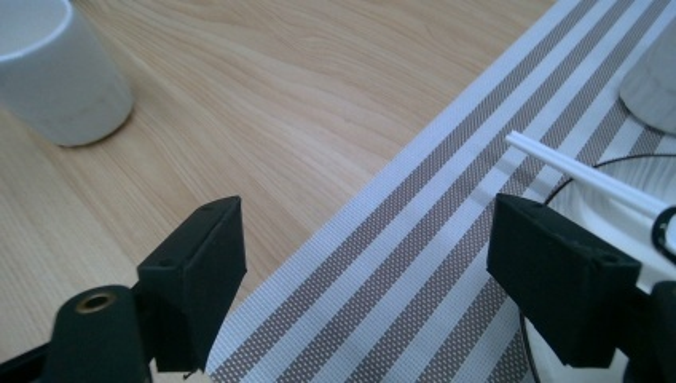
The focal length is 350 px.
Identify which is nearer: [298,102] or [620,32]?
[298,102]

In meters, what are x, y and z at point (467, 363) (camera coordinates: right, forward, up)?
(0.059, 0.155, -0.077)

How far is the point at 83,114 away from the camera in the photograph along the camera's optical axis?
200 millimetres

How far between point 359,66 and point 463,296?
0.575 ft

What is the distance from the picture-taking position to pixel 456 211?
7.65 inches

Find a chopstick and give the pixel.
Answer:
(584, 173)

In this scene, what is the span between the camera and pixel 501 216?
0.296ft

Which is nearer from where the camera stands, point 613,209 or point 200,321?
point 200,321

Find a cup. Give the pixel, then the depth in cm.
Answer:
[59, 72], 17.8 cm

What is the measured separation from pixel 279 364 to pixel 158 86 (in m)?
0.207

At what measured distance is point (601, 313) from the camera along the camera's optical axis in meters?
0.065

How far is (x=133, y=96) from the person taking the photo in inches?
9.55

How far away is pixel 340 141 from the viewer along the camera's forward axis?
8.71 inches

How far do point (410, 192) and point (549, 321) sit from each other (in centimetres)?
13.0

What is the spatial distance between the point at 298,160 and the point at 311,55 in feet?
0.328

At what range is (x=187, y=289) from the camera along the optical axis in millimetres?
64

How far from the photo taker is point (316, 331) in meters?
0.162

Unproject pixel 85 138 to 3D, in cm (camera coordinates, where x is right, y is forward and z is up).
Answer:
(-15.5, 21.1, 3.4)

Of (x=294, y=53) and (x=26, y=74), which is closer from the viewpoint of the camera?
(x=26, y=74)
